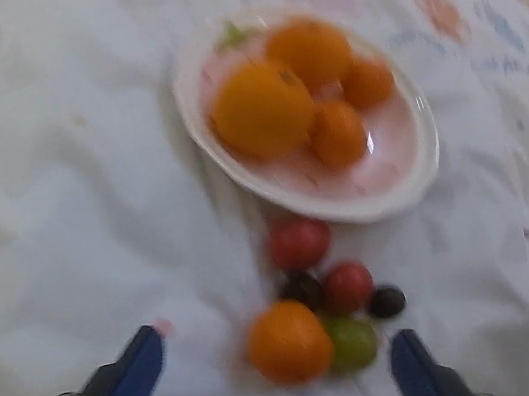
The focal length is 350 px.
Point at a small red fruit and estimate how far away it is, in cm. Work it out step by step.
Location: (350, 282)
Opposite edges: (344, 261), (353, 312)
Size in the image = √((353 − 344)² + (312 − 261)²) = 52 px
Actual size ≈ 2.9 cm
Depth = focal length × actual size / size in the image = 350 × 2.9 / 52 = 19.5 cm
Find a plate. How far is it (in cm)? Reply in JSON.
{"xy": [400, 165], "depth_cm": 24.0}
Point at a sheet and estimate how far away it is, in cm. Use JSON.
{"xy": [75, 219], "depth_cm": 15.9}
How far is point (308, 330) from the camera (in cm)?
15.5
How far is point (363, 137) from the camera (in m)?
0.21
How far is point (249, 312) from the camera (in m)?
0.18
